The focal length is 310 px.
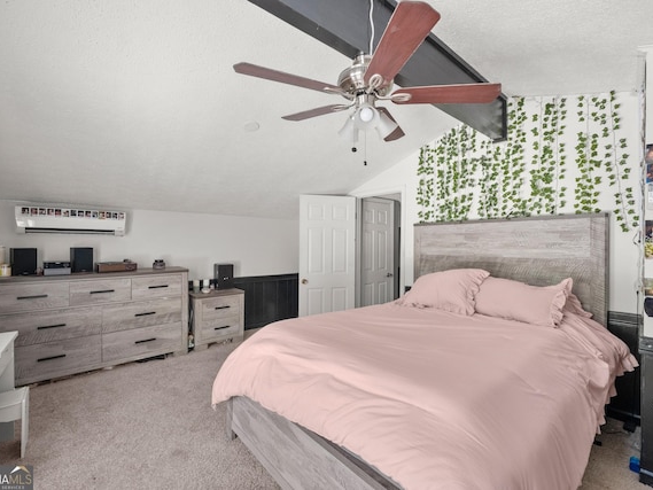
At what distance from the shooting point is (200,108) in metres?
2.28

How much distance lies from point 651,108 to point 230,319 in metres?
4.03

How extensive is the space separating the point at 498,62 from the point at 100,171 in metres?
3.31

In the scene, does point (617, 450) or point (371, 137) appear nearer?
point (617, 450)

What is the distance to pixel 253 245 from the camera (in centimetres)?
453

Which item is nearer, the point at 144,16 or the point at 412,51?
the point at 412,51

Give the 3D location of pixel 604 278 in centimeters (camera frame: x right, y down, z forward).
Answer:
(212, 26, 239)

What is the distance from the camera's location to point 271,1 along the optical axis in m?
1.27

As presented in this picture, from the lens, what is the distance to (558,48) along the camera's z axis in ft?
5.96

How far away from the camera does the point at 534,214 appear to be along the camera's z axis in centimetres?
281

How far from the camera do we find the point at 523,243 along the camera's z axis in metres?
2.80

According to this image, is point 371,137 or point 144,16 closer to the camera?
point 144,16

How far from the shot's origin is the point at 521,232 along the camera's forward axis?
282cm

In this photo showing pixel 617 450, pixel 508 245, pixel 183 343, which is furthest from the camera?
pixel 183 343

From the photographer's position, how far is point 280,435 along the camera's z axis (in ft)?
5.15

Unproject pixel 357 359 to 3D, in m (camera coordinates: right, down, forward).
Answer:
(0.15, 0.56, 1.51)

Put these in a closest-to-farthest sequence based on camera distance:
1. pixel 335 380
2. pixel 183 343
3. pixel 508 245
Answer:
pixel 335 380 < pixel 508 245 < pixel 183 343

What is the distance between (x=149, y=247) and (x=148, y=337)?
108cm

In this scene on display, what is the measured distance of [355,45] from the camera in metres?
1.52

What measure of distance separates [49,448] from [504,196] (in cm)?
396

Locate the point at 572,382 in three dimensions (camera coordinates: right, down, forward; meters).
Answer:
(1.20, 0.67, 1.53)

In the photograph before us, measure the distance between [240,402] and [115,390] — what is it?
1.49 m

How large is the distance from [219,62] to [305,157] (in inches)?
54.5
